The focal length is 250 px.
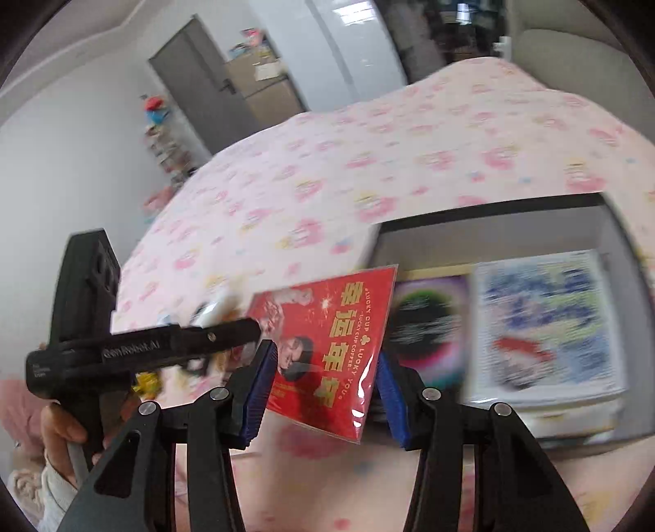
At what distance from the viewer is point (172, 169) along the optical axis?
6.671 feet

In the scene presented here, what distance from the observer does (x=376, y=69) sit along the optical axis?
48.09 inches

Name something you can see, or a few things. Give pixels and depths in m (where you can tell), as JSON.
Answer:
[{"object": "purple-and-black pack", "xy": [430, 323], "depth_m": 0.236}, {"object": "red packet", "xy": [324, 352]}, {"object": "grey box", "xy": [491, 229], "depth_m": 0.230}]

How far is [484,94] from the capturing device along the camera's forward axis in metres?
0.49

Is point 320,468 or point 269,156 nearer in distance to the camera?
point 320,468

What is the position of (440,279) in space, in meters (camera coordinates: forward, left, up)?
(0.264, -0.131, 0.001)

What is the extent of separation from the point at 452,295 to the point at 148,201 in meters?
2.54

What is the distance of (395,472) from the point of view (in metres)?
0.19

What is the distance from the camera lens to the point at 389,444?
208 millimetres

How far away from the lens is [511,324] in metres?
0.18

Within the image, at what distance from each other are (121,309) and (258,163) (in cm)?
69.6

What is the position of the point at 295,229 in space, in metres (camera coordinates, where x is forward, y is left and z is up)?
(0.482, 0.054, 0.098)

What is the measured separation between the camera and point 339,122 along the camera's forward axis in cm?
77.7

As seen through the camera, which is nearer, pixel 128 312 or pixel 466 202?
pixel 466 202

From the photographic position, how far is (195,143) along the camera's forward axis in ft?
7.61

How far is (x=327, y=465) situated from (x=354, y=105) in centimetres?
112.7

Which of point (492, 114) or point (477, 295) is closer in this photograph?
point (477, 295)

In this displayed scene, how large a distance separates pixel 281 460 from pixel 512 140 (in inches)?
25.56
